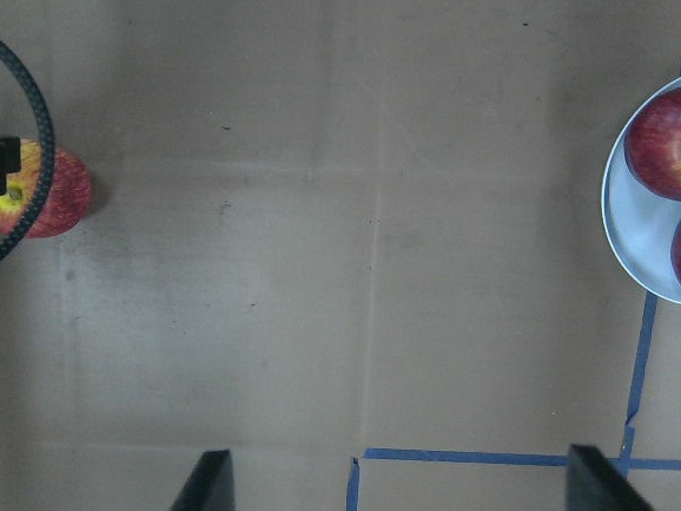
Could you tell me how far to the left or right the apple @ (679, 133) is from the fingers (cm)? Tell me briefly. Maybe 19.8 centimetres right.
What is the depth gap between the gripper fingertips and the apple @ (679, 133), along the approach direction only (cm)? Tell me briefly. The apple @ (679, 133) is 21.3 centimetres ahead.
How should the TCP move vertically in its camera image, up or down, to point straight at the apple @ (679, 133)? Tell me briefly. Up, in the image.
